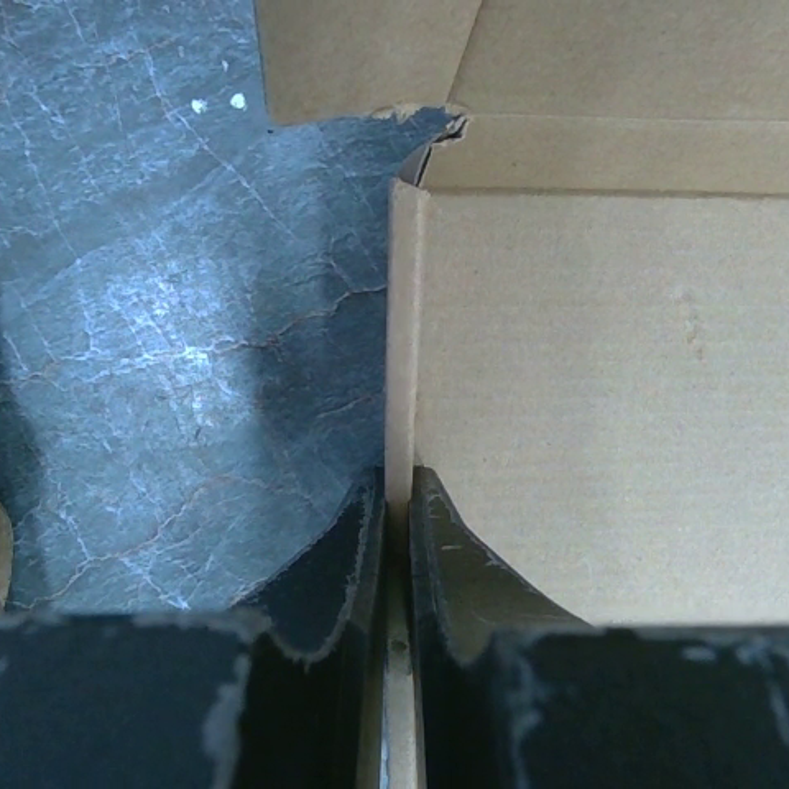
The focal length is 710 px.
To be level with the box at (742,291), the gripper must still advance 3.1 cm.
To be in line with the box at (742,291), the fingertips should slide 7.3 cm to the right.
